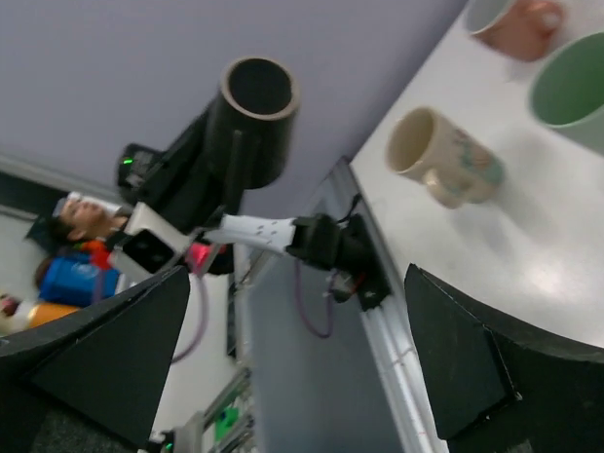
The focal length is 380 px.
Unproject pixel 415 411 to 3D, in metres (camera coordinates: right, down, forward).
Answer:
(0.151, 0.247, 0.505)

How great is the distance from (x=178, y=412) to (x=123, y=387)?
8.163ft

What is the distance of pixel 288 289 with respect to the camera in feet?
3.071

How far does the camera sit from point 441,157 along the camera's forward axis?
0.451m

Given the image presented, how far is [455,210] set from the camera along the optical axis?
558 mm

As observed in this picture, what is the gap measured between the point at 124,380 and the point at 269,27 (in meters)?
0.725

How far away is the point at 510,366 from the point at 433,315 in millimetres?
45

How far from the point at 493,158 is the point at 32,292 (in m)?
2.897

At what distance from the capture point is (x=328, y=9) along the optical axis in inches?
27.40

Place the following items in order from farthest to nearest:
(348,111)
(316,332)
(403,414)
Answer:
(348,111), (316,332), (403,414)

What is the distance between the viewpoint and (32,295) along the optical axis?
8.221 feet

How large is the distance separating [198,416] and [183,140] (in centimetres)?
99.9

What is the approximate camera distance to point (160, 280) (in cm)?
12.5

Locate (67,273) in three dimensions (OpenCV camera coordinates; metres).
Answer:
(-1.527, 0.305, 2.508)

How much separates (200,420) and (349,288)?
0.686 meters

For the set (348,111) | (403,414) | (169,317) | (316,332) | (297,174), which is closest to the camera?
(169,317)

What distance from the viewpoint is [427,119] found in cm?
49.1

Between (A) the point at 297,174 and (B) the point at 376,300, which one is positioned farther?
(A) the point at 297,174

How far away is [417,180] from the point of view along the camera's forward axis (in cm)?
47.8

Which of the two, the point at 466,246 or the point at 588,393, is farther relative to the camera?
the point at 466,246

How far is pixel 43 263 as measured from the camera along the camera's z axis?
2.570 m

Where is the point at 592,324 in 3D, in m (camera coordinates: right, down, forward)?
(0.281, 0.095, 0.361)

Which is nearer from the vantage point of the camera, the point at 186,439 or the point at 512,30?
the point at 512,30
